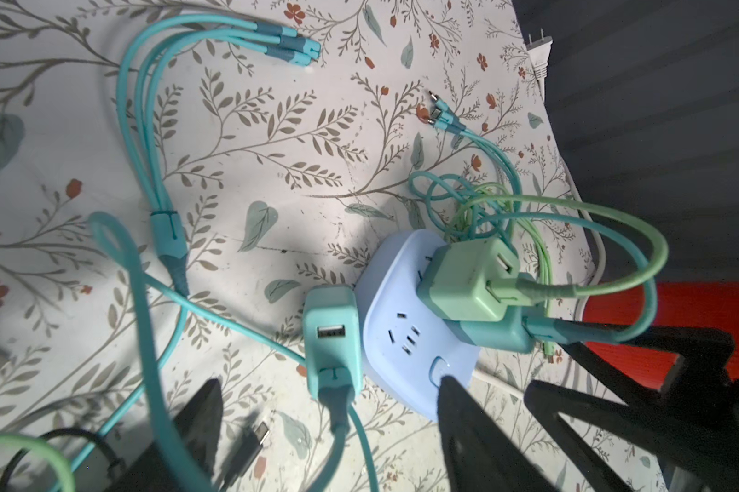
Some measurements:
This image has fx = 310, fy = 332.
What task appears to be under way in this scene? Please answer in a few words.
Handling charging cables and adapters
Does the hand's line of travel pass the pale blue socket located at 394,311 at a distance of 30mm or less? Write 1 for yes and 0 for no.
0
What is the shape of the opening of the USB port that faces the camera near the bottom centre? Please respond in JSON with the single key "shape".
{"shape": "rectangular"}
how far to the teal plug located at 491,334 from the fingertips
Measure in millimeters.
128mm
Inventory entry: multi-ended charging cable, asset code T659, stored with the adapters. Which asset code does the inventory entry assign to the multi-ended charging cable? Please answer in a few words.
Asset code T659
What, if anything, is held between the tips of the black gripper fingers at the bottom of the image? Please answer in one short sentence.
Nothing appears to be held between the fingertips.
